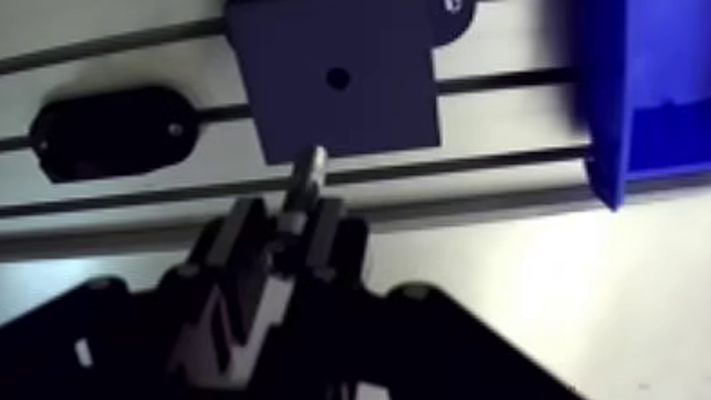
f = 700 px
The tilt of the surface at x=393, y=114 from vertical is 88°.
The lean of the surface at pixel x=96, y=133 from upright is 57°.
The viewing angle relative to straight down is 38°.
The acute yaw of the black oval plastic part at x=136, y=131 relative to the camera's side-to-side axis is 7°.
